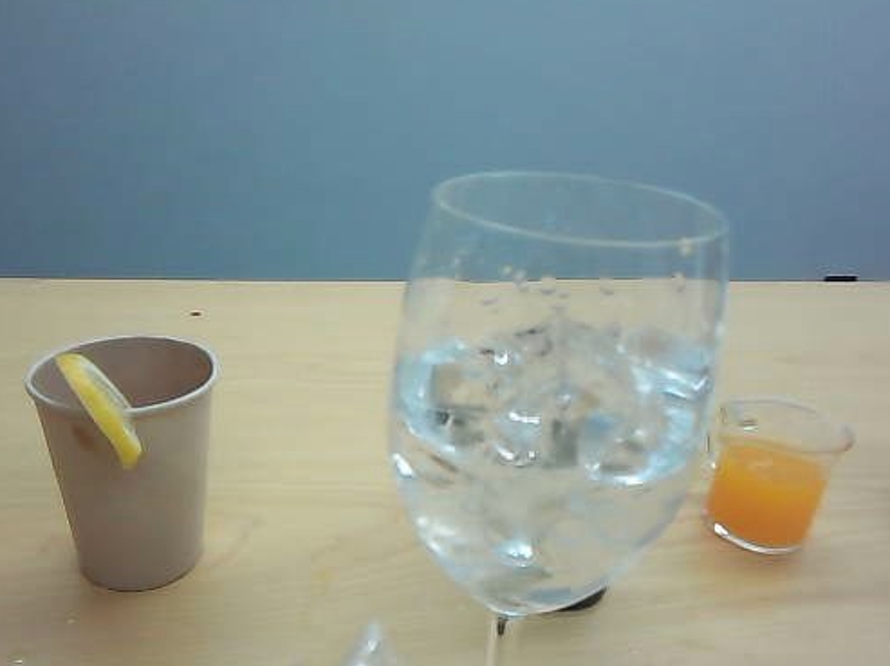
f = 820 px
Quick check: is the cup less than 3.3 centimeters wide? True or false? false
Which way in the image, up or down, should the robot move the cup to put it at the lemon slice? up
camera fixed. does the cup move left or right to get centred horizontally? right
